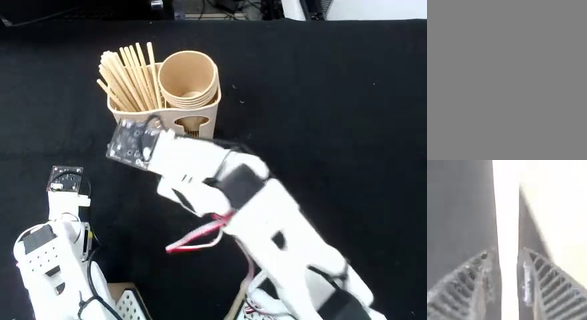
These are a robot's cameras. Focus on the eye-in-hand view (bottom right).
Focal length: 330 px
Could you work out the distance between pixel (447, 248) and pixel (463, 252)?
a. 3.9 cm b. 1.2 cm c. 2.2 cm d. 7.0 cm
b
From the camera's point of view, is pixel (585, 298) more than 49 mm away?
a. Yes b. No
a
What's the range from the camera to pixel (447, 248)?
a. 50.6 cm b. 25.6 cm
b
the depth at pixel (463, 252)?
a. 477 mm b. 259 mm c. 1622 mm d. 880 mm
b
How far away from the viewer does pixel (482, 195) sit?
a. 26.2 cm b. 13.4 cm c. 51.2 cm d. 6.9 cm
a
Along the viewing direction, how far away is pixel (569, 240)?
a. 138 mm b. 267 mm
b
